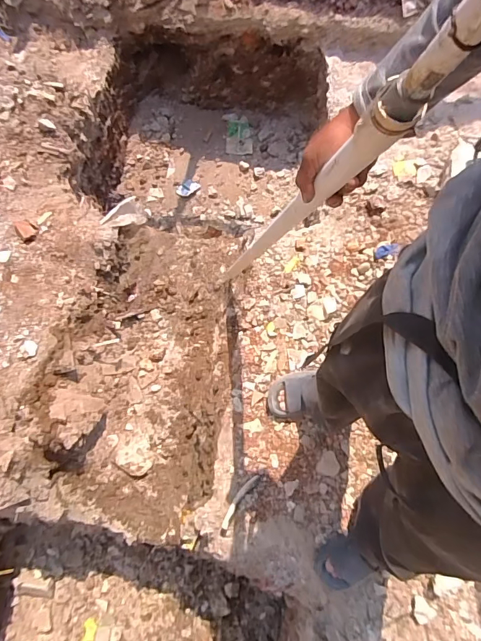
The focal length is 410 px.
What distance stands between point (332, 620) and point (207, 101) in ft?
6.884

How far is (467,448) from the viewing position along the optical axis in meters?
0.306

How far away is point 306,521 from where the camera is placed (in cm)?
108.8

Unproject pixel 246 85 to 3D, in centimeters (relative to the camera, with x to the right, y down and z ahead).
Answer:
(2.8, -117.3, 192.9)

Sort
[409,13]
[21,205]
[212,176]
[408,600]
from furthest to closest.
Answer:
[212,176] → [409,13] → [21,205] → [408,600]

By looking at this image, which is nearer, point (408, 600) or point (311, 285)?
point (408, 600)

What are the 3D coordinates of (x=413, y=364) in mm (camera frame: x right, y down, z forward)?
(148, 36, 354)

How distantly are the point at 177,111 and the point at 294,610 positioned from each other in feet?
6.844

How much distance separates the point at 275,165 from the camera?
6.634 feet

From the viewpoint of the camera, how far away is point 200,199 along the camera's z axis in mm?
1955

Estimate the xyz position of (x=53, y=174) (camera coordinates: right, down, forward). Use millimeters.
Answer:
(-644, -504, 1344)

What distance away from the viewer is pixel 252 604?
156.4 centimetres

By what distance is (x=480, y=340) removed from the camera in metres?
0.275

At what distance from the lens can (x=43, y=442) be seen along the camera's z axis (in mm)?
1097

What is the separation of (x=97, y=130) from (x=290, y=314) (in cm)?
114.1

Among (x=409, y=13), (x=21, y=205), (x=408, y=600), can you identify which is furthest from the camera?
(x=409, y=13)

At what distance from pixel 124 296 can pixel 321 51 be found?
133.9 cm

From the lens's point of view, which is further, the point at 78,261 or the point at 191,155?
the point at 191,155

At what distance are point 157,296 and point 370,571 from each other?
1.007 meters

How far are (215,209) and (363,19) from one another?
99.5cm

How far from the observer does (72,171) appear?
1.435 meters

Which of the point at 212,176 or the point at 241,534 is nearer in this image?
the point at 241,534

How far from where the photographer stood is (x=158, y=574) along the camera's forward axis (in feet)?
5.166
